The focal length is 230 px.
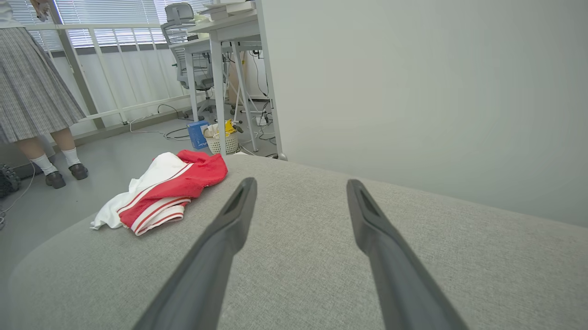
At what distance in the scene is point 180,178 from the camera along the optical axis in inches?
16.03

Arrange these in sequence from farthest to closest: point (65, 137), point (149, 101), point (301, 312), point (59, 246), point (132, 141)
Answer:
point (149, 101) → point (132, 141) → point (65, 137) → point (59, 246) → point (301, 312)

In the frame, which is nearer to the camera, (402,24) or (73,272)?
(73,272)

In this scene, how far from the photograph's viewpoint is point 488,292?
0.205 meters

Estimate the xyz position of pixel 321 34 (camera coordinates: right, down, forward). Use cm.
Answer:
(7.4, -34.5, 59.6)

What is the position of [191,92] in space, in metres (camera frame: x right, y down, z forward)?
(-0.818, -0.579, 1.808)

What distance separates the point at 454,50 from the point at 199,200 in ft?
1.869

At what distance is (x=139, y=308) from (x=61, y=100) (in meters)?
1.685

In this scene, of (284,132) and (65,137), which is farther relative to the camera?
(65,137)

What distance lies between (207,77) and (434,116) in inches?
102.42

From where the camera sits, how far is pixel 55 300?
267mm

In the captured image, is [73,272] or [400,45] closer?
[73,272]

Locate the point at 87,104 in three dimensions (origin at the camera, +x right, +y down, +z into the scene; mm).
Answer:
(-2171, -628, 2300)

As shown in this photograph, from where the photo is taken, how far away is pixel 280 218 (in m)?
0.336

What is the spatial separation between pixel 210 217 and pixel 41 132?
156.3 cm

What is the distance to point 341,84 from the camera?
620mm

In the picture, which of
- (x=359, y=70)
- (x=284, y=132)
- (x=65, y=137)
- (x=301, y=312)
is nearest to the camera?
(x=301, y=312)

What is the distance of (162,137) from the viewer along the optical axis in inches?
89.53

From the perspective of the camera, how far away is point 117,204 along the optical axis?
0.410 m

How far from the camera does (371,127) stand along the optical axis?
2.019 ft

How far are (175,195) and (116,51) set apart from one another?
2.985 m

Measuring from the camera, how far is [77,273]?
0.982 ft

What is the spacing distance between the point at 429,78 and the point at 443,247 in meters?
0.380
